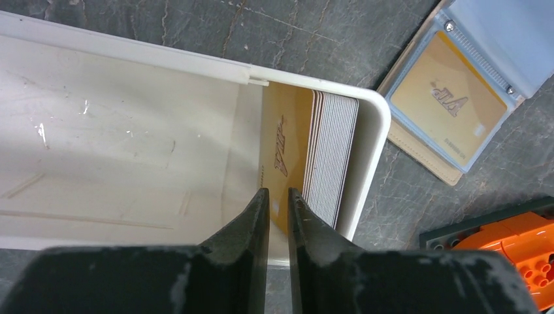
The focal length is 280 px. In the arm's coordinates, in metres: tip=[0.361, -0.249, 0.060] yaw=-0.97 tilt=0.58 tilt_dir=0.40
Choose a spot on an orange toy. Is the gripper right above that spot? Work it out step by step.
Orange toy: at (518, 235)
Where the gripper would land: (271, 171)
Offset right in the picture ≈ 0.194 m
Offset up in the picture ≈ -0.062 m
Picture right, in the arm's axes = (cos(yaw), sin(yaw)) = (cos(-0.97), sin(-0.97)) = (0.565, -0.825)
Picture up, in the arm's axes = (-sin(yaw), cos(yaw)) = (0.825, 0.565)
Move = offset right × picture right + offset up × picture up = 0.194 × (0.565, -0.825) + (-0.062) × (0.825, 0.565) = (0.058, -0.195) m
Target = tip + move = (0.361, -0.249) + (0.058, -0.195) = (0.419, -0.444) m
Distance to move = √(0.058² + (-0.195)²) = 0.203 m
Lined up (within 0.02 m)? 0.203 ≥ 0.02, so no
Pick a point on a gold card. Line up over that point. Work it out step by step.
Gold card: at (445, 97)
Where the gripper would land: (271, 171)
Offset right in the picture ≈ 0.118 m
Offset up in the picture ≈ 0.044 m
Picture right, in the arm's axes = (cos(yaw), sin(yaw)) = (cos(-0.97), sin(-0.97)) = (0.565, -0.825)
Picture up, in the arm's axes = (-sin(yaw), cos(yaw)) = (0.825, 0.565)
Move = offset right × picture right + offset up × picture up = 0.118 × (0.565, -0.825) + 0.044 × (0.825, 0.565) = (0.103, -0.072) m
Target = tip + move = (0.361, -0.249) + (0.103, -0.072) = (0.464, -0.321) m
Distance to move = √(0.103² + (-0.072)²) = 0.126 m
Lined up to begin with (within 0.02 m)? 0.126 ≥ 0.02, so no
